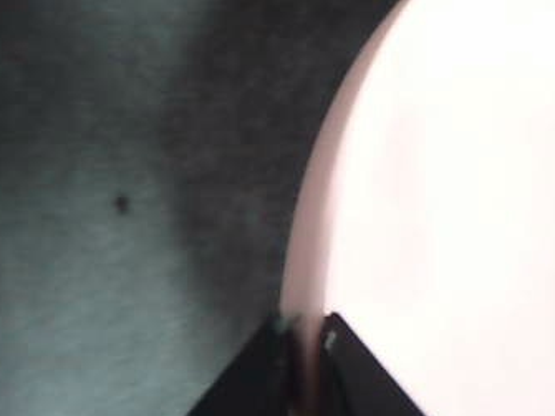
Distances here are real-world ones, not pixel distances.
The straight-line distance between pixel 521,110 and pixel 438,149 is 3.9 centimeters.
The distance from pixel 517,241 to pixel 227,73 is 9.5 centimeters.
The estimated depth of pixel 199,406 from the camera is 9.5 centimeters.
Pixel 438,149 lies at roughly 15.3 centimeters from the camera.
The camera's distance to pixel 517,241 comes out to 17.8 centimeters.
